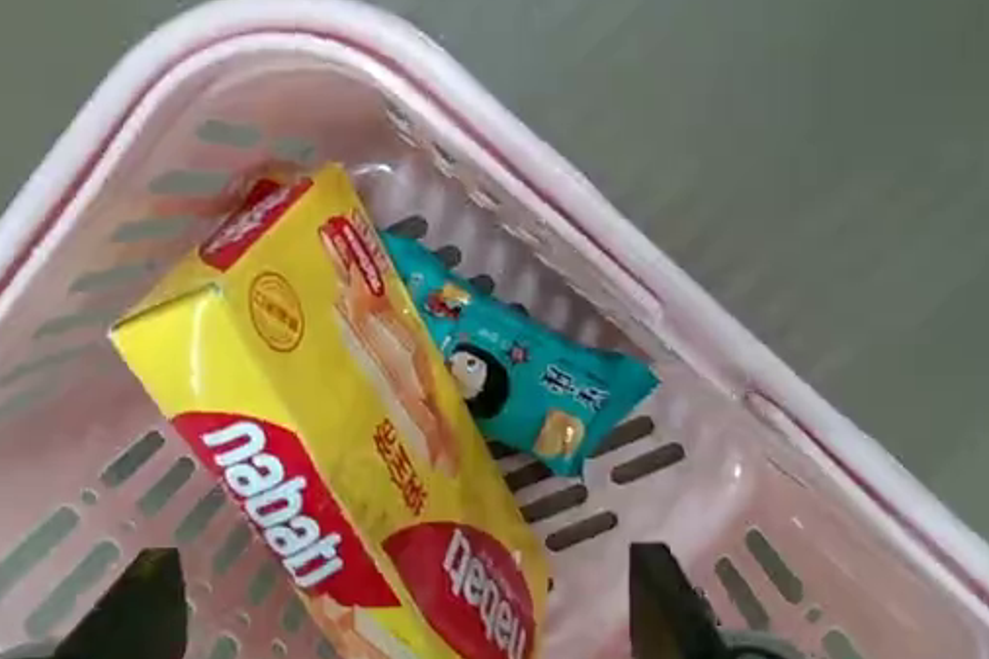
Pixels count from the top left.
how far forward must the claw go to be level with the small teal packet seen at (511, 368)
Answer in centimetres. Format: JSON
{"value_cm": 13.0}

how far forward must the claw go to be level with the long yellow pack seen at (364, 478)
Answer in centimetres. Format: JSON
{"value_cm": 6.4}

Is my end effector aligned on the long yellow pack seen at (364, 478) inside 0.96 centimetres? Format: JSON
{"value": false}

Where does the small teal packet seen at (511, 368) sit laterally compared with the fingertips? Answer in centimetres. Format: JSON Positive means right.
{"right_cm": 2.9}

